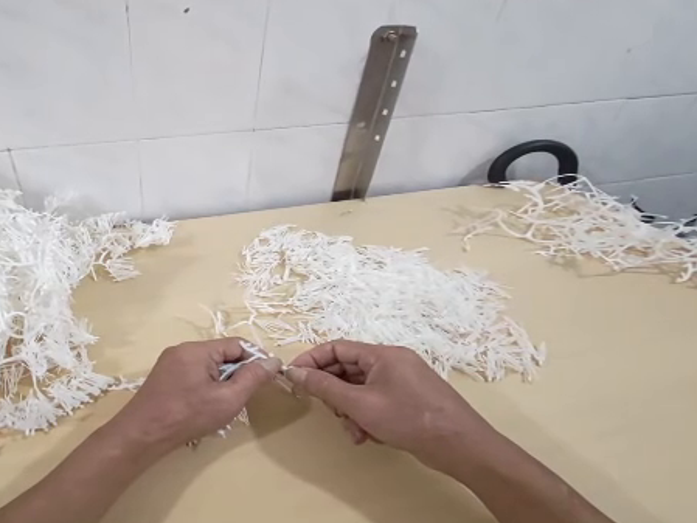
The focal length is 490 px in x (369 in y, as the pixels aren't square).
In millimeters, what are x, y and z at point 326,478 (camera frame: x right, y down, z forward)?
(-19, 203, 378)

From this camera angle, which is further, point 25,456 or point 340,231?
point 340,231

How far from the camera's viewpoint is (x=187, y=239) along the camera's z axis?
1.908 ft

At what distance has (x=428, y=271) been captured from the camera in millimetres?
586

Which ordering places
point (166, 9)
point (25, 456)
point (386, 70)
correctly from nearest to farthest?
point (25, 456) → point (166, 9) → point (386, 70)

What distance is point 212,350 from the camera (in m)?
0.360

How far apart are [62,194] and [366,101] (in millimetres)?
413

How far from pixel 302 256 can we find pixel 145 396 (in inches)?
12.17

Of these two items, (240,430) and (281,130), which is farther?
(281,130)

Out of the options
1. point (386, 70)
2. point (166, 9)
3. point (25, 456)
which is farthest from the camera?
point (386, 70)

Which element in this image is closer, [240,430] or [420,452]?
[420,452]

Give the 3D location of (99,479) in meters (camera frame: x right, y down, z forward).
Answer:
(-0.141, 0.172, 0.269)

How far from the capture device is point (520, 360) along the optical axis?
0.531m

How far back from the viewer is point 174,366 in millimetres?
333

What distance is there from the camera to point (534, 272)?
671 mm

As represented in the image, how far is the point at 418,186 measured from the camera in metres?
0.824

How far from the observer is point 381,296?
525 mm

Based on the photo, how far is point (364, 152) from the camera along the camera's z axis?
0.703 m

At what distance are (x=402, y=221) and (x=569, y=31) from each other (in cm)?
39.2

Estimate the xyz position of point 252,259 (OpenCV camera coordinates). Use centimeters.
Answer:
(-10.8, -0.2, 57.2)

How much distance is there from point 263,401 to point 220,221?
1.021ft

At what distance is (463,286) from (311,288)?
15.8 cm

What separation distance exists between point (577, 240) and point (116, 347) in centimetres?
57.1
